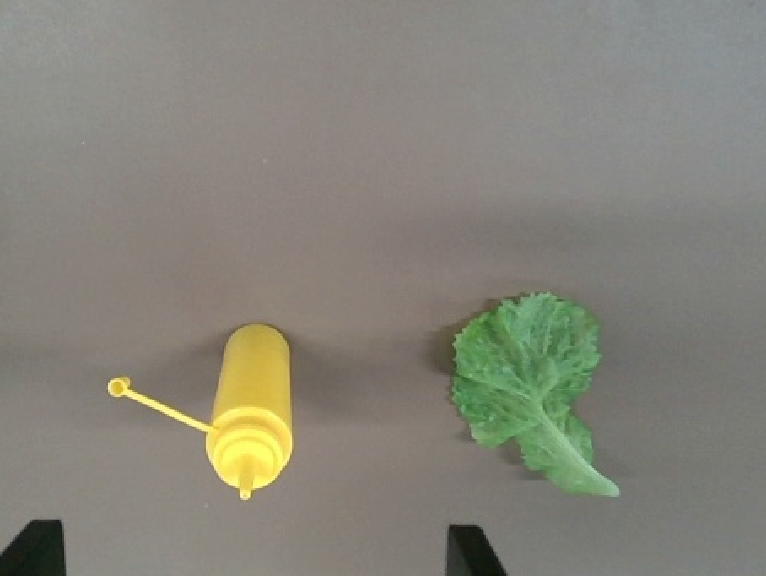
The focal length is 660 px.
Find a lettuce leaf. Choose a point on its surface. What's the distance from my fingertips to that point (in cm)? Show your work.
Where the fingertips would meet: pixel (261, 539), depth ≈ 16.4 cm
Lettuce leaf: pixel (530, 384), depth ≈ 47.2 cm
Ahead = object depth - fingertip depth = 47.2 - 16.4 = 30.8 cm
Right of the fingertips ≈ 17.4 cm
Down from the fingertips ≈ 0.0 cm
Distance = √(ahead² + right² + down²) = √(30.8² + 17.4² + 0.0²) = 35.4 cm
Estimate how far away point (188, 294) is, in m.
0.470
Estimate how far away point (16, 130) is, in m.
0.432
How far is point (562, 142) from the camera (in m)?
0.444
